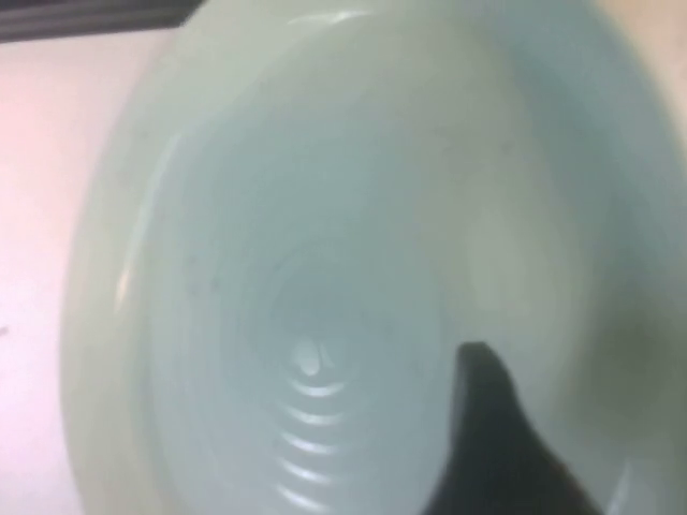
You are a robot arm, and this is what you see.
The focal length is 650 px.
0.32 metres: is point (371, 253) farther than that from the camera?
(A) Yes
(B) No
(B) No
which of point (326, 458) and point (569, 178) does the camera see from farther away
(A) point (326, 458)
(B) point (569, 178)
(A) point (326, 458)
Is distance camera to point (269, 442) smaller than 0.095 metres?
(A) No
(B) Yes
(A) No
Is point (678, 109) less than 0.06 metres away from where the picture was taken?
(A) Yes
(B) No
(B) No
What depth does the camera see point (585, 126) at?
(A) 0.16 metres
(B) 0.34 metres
(A) 0.16 metres
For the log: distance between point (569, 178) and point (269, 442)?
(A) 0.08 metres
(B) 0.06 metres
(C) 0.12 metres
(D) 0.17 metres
(C) 0.12 metres
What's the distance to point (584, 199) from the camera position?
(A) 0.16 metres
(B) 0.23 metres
(A) 0.16 metres
